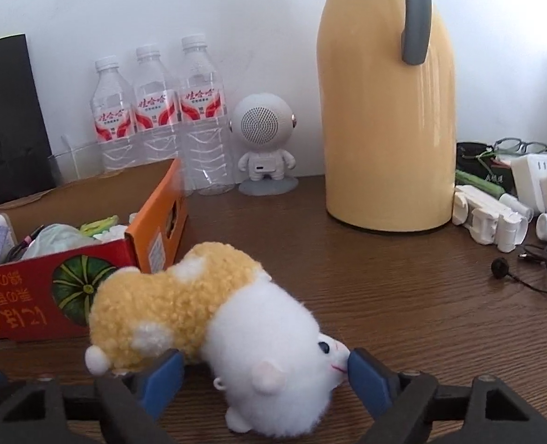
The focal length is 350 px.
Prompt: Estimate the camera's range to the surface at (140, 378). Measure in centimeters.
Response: 9.5 cm

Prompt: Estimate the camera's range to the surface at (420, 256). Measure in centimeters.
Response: 27.8 cm

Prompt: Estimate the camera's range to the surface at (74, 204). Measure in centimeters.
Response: 39.8 cm

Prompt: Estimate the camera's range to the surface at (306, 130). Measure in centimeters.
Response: 50.8 cm

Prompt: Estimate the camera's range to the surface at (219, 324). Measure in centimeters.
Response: 13.2 cm

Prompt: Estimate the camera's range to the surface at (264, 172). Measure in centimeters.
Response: 46.9 cm

